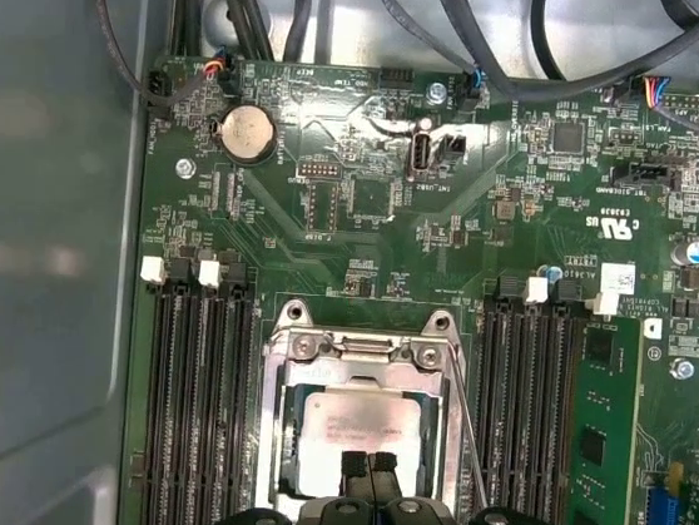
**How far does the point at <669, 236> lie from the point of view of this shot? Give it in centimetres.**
Estimated at 19.1 centimetres.

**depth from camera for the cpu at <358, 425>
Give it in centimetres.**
17.9 centimetres, roughly.

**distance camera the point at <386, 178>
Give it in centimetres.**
19.2 centimetres, roughly.

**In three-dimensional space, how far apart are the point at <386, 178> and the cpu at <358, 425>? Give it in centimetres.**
Close to 9.3 centimetres.

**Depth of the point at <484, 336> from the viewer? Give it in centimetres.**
Roughly 18.7 centimetres from the viewpoint.

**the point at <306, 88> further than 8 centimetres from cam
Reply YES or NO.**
YES

